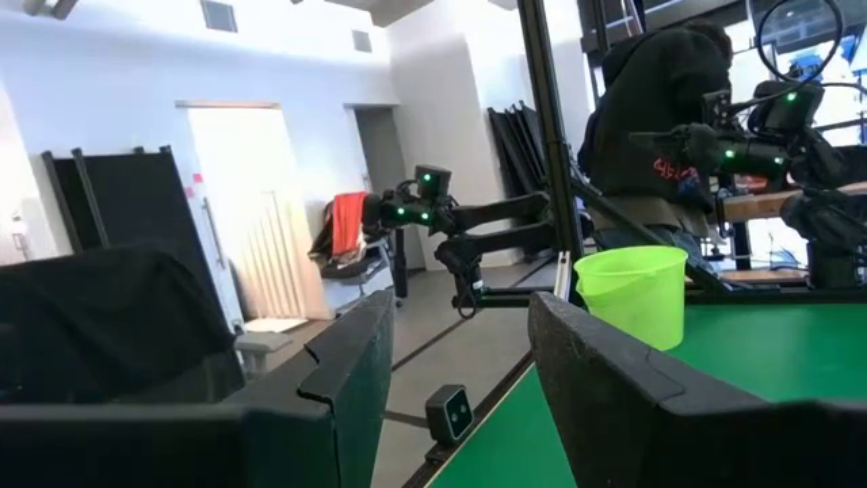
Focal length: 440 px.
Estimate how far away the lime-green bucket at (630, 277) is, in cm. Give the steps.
Physical span ≈ 12.6 cm
Edge pixels: (580, 294), (682, 299)
Apparent span = √((682 - 580)² + (299 - 294)²) = 102 px
Depth = focal length · physical span / apparent span = 440 · 12.6 / 102 = 54.4 cm
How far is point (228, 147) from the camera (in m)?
4.032
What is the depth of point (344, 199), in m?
4.561
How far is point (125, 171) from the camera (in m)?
2.985
